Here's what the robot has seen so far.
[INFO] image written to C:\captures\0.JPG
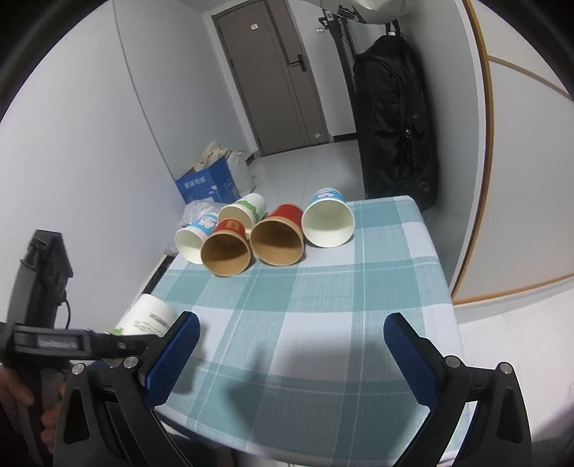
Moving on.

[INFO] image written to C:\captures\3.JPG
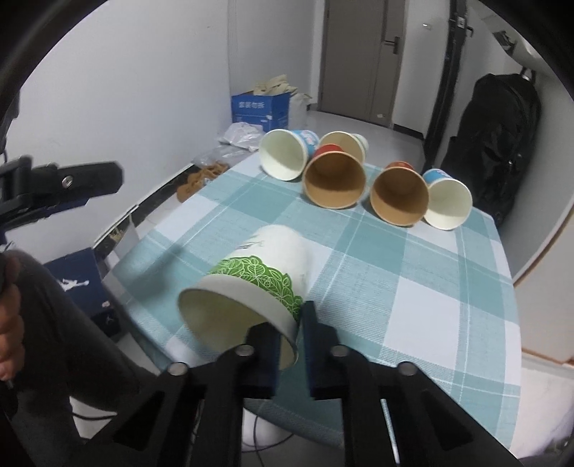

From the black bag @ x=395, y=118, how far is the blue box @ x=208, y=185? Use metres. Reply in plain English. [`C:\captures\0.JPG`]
In the real scene, the black bag @ x=395, y=118 and the blue box @ x=208, y=185 are separated by 1.17 m, point to point.
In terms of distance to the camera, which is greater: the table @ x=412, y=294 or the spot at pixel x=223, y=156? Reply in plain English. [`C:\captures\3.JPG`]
Of the table @ x=412, y=294 and the spot at pixel x=223, y=156, the one with the larger depth is the spot at pixel x=223, y=156.
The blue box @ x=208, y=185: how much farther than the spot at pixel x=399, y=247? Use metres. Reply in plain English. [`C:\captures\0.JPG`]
From the viewpoint, the blue box @ x=208, y=185 is farther than the spot at pixel x=399, y=247 by approximately 0.99 m.
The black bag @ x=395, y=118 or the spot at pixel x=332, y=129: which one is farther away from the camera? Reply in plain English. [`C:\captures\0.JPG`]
In terms of distance to the camera, between the black bag @ x=395, y=118 and the spot at pixel x=332, y=129 the larger belongs to the spot at pixel x=332, y=129.
